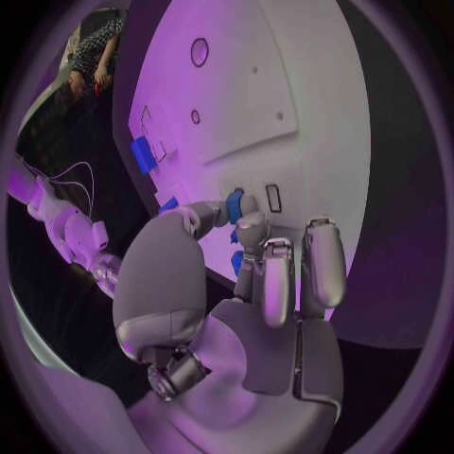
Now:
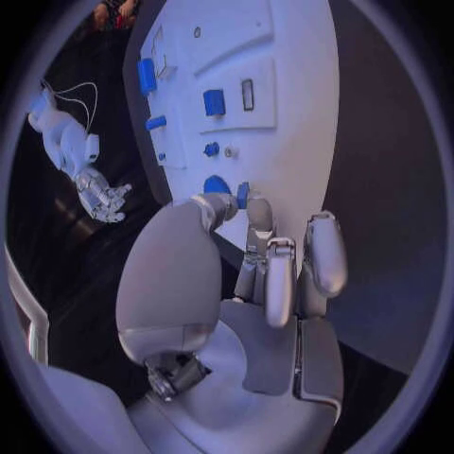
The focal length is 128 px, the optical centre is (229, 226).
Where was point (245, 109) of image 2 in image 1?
[272, 210]
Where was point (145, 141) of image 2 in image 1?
[154, 206]
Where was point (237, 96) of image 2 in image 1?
[262, 197]
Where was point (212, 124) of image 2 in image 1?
hidden
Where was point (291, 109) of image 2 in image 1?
[319, 209]
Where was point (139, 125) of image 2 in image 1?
[144, 192]
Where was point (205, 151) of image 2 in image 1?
[233, 242]
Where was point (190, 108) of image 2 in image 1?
[205, 195]
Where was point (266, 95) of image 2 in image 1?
[294, 199]
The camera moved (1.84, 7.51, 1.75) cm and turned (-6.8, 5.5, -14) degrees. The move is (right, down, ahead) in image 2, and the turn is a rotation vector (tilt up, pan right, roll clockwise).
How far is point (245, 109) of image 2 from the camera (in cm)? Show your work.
Same point in image 1: (272, 210)
Lens distortion: small
With the camera's turn undone = (272, 210) rotated by (6.8, -5.5, 14) degrees = (264, 204)
Shift in y = 204 - 109 = 95 px
Pixels from centre = 204 - 226 = -22 px
Depth = (focal length · move down - pixels from centre · move ahead) / shift = (128 · 7.51 - (-22) · 1.75) / 95 = (961.28 - (-38.5)) / 95 = 999.78 / 95 = 10.5 cm
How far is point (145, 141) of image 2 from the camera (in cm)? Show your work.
Same point in image 1: (154, 206)
Lens distortion: too large to triangulate
Depth by eye ≈ 38.2 cm
